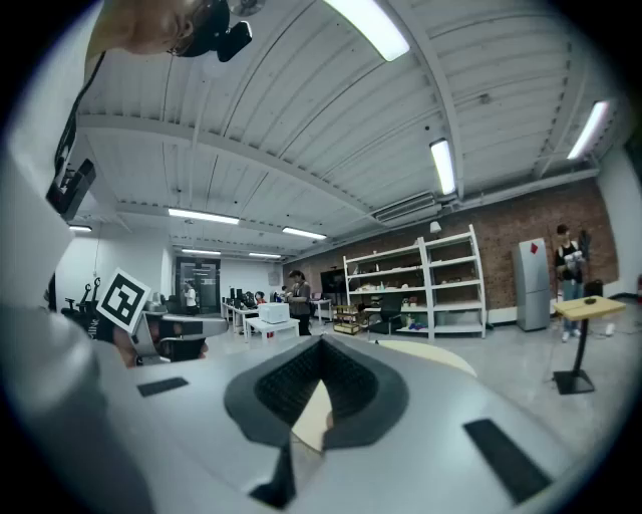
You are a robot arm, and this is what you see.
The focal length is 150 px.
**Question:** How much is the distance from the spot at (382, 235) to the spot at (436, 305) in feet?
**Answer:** 7.0

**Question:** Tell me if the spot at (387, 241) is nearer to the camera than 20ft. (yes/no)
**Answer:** yes

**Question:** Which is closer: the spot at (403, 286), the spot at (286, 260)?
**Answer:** spot at (403, 286)

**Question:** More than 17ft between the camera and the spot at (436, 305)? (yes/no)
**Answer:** no

